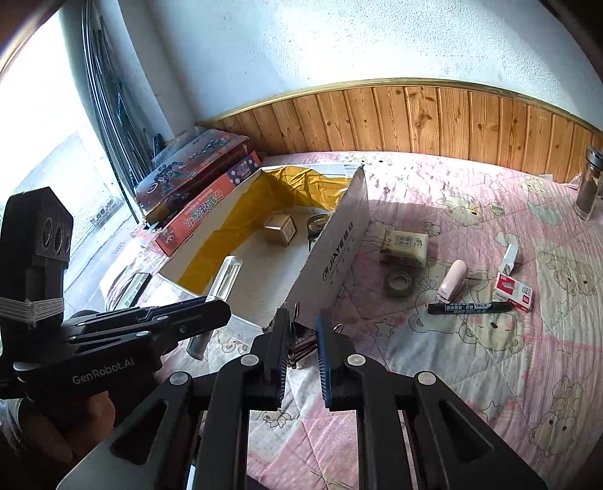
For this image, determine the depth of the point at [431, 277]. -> The depth is 11.9 inches.
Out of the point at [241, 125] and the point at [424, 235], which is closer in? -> Going with the point at [424, 235].
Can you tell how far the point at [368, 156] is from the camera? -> 24.4 inches.
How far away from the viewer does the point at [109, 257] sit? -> Around 121.0 inches.
